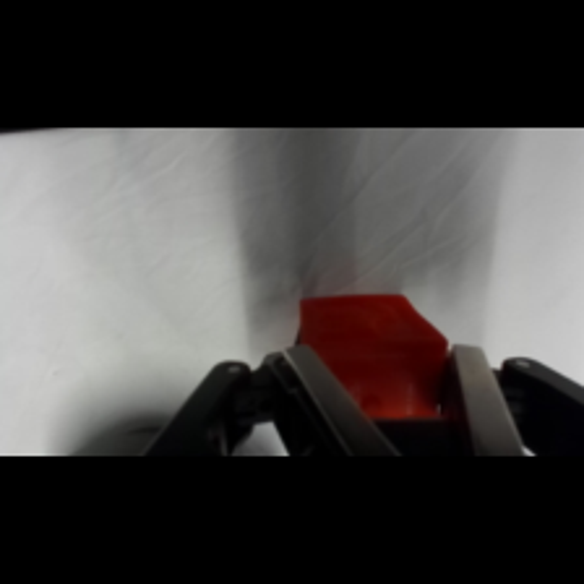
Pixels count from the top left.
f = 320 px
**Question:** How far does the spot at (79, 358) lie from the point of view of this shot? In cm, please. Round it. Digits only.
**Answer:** 20

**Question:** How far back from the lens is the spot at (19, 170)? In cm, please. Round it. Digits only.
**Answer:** 17

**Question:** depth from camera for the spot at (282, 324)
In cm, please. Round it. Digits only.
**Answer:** 19

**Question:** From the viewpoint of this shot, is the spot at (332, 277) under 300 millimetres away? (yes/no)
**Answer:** yes

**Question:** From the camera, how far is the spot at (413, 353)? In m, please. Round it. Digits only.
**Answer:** 0.12

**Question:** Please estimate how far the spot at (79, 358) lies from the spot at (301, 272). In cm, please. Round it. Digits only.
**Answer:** 15

